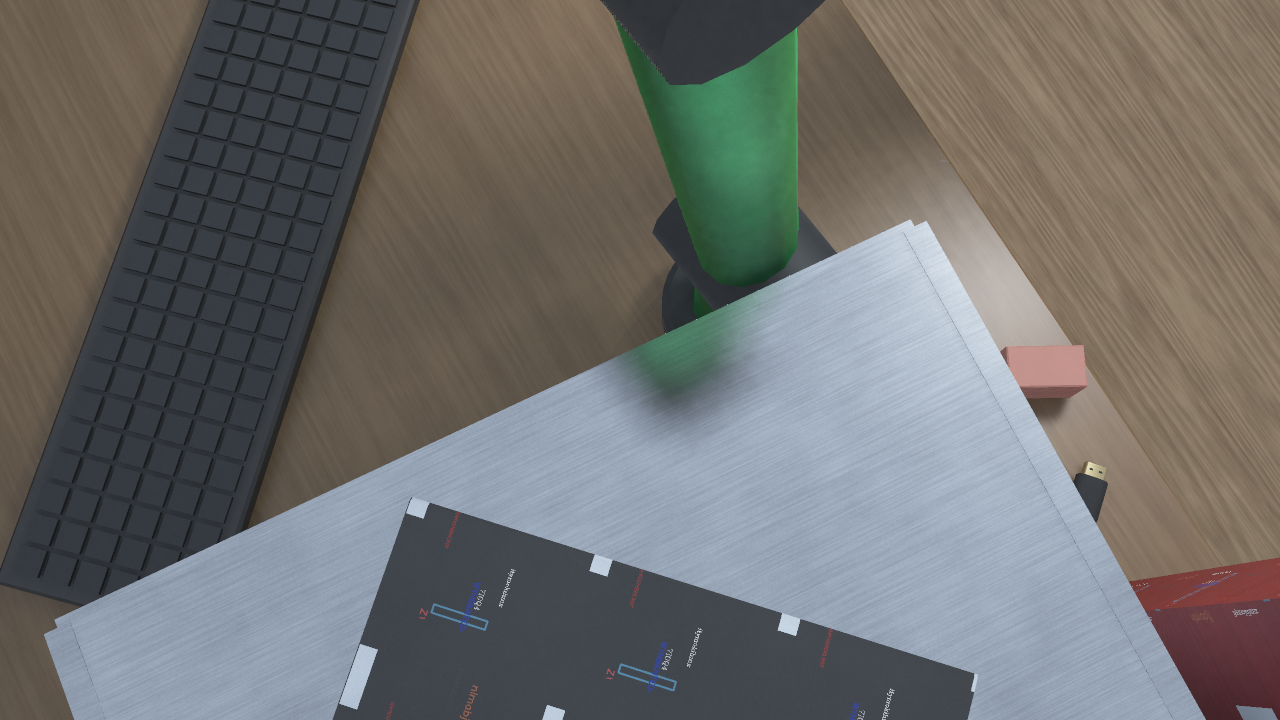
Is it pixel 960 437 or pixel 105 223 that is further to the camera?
pixel 105 223

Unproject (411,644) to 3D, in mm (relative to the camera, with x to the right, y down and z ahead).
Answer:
(-83, 104, 463)

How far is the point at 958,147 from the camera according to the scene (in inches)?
62.38

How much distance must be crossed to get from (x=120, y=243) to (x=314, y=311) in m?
0.13

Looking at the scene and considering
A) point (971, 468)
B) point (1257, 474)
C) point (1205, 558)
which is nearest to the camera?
point (971, 468)

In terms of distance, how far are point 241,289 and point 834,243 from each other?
0.37 metres

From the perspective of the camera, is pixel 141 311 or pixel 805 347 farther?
pixel 141 311

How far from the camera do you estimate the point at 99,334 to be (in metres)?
0.77

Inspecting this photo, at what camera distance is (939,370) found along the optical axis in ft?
1.63

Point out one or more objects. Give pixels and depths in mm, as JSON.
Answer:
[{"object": "block", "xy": [1047, 369], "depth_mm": 734}]

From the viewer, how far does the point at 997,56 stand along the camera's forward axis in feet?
5.29

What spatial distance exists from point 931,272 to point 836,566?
4.85 inches

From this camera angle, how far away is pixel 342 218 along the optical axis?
78.6cm

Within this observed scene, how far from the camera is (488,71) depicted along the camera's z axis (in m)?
0.82

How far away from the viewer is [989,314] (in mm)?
777

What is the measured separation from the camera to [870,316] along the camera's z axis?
1.648 feet

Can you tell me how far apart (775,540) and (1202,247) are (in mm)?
1258

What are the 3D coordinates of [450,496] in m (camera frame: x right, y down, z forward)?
(-0.073, 0.053, 0.489)
